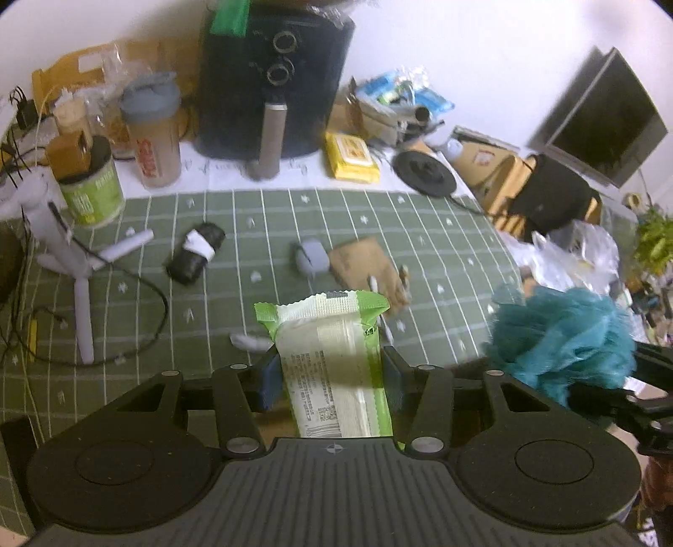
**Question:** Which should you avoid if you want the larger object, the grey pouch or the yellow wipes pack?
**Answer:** the grey pouch

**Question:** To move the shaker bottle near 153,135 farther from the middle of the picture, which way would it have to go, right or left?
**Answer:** left

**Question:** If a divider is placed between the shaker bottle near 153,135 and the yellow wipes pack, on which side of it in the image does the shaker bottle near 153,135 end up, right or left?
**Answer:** left

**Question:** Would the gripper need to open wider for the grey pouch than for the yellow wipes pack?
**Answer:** no

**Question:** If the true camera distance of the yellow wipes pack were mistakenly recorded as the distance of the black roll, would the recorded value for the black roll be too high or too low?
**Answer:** too high

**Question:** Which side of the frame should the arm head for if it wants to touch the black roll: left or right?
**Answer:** left

